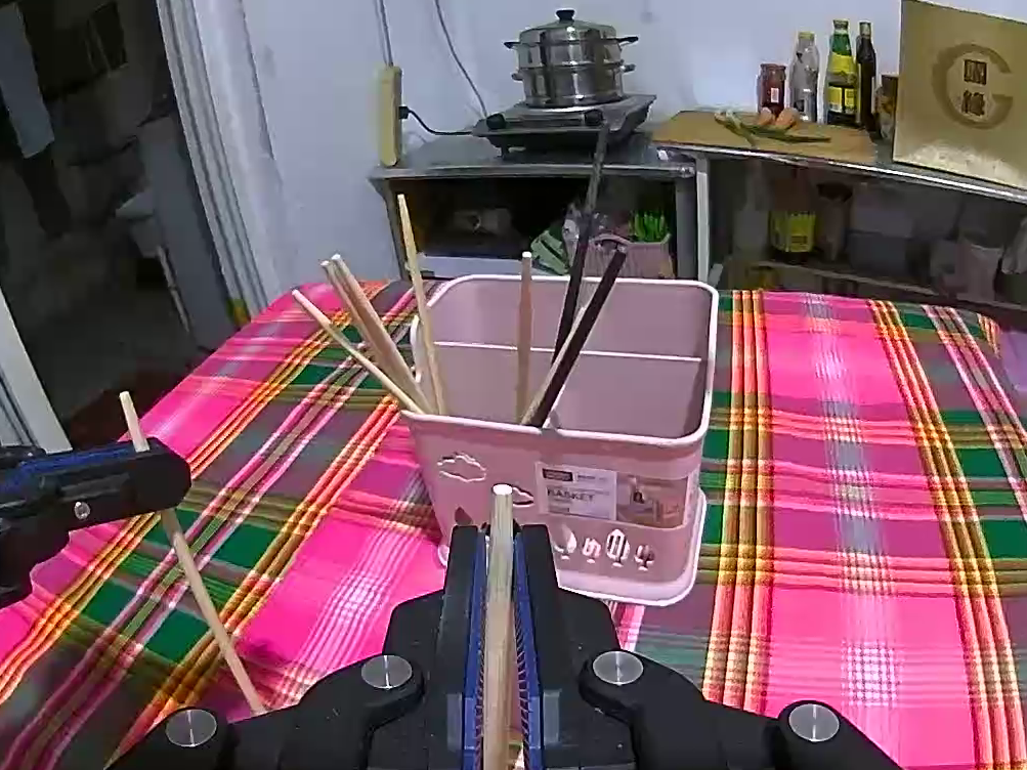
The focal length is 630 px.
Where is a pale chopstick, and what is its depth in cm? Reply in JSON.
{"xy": [408, 405], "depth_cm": 30.2}
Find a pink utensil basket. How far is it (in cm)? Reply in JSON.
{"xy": [612, 470], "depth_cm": 27.5}
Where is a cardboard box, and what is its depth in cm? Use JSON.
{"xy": [971, 73], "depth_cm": 74.0}
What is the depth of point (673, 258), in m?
1.26
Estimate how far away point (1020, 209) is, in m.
1.01
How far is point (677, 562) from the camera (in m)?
0.30
